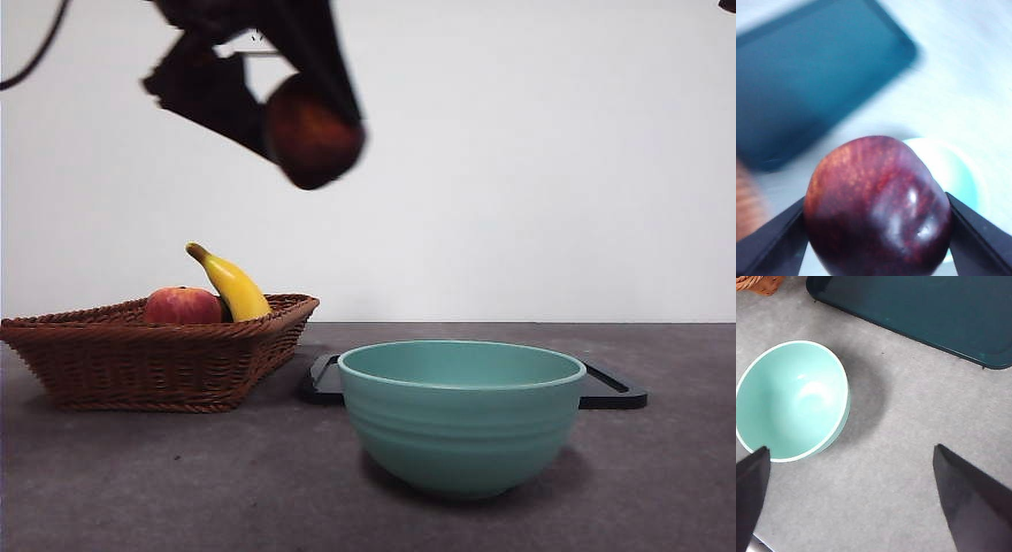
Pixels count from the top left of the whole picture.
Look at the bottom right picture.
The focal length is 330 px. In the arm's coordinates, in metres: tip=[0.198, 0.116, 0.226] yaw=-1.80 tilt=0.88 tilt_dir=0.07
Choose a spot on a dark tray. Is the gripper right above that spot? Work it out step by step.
Dark tray: pixel (941, 281)
Going straight down, the gripper lands at: (926, 508)
Offset right in the image ≈ 0.039 m
Offset up in the image ≈ 0.232 m
Image right, in the arm's axes = (cos(yaw), sin(yaw)) = (cos(-1.80), sin(-1.80)) = (-0.227, -0.974)
Image up, in the arm's axes = (-sin(yaw), cos(yaw)) = (0.974, -0.227)
Move = offset right × image right + offset up × image up = 0.039 × (-0.227, -0.974) + 0.232 × (0.974, -0.227) = (0.217, -0.091) m
Target = tip + move = (0.198, 0.116) + (0.217, -0.091) = (0.415, 0.025) m
Length of the move = √(0.217² + (-0.091)²) = 0.235 m
Lined up (within 0.02 m)? 0.235 ≥ 0.02, so no
